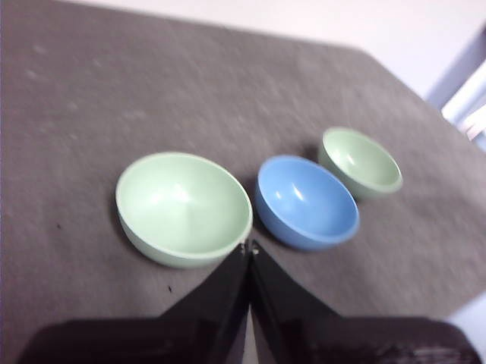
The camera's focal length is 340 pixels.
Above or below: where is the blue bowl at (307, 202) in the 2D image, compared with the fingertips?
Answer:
above
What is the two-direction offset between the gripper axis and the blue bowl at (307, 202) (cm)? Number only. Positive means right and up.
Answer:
[8.3, -12.5]
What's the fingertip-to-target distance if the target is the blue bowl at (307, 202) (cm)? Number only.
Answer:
37.2
